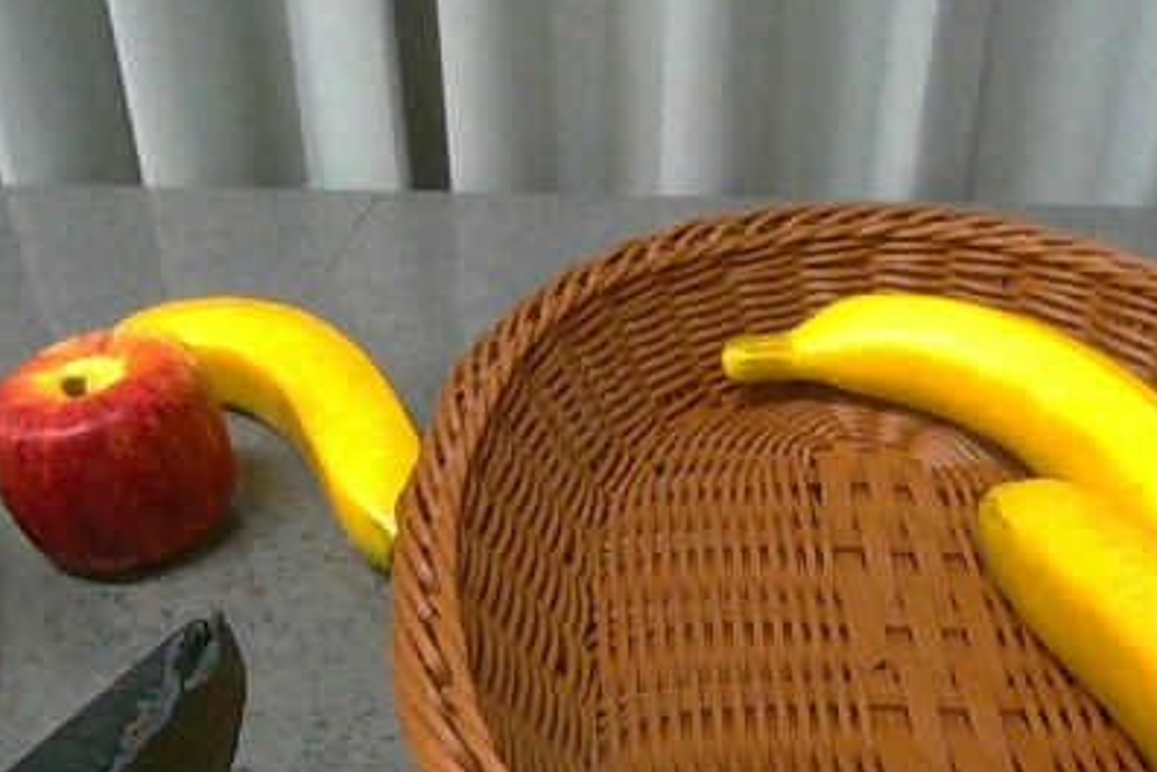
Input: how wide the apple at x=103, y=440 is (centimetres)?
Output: ~6.5 centimeters.
